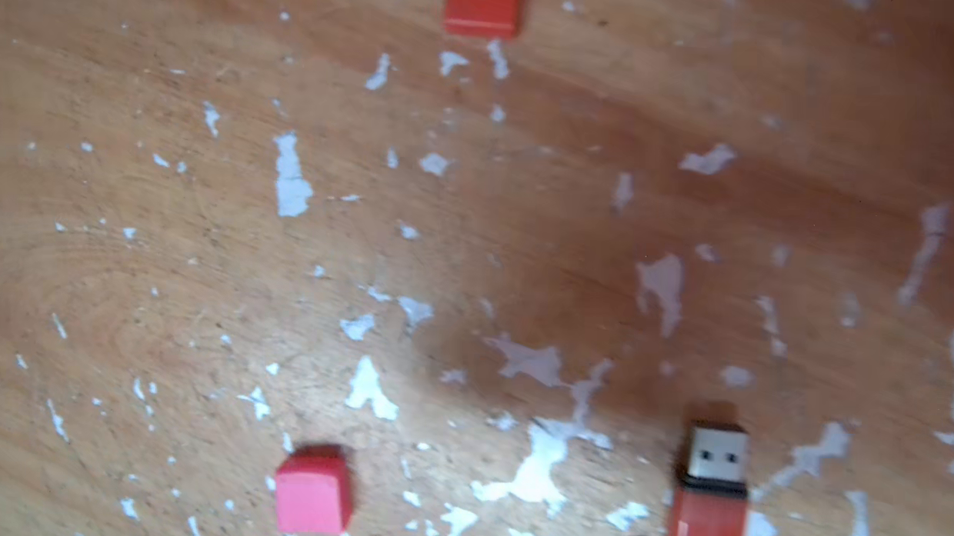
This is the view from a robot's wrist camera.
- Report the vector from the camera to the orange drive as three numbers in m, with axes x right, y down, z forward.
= (0.059, 0.058, 0.127)
